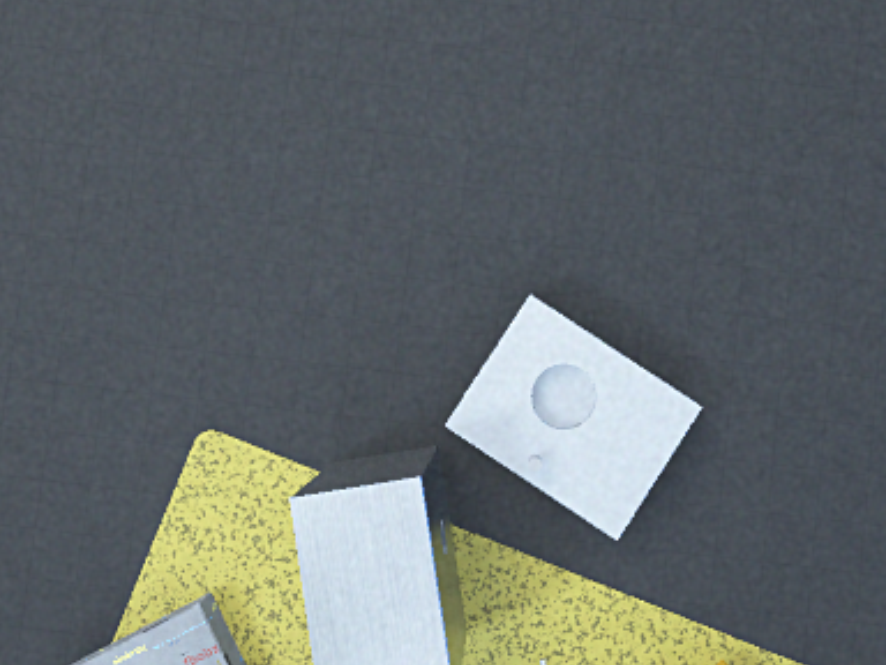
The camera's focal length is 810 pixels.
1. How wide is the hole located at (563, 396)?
approx. 1.2 inches
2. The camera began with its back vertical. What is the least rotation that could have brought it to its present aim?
approx. 84°
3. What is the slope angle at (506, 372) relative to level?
approx. 0°
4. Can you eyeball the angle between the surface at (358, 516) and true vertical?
approx. 90°
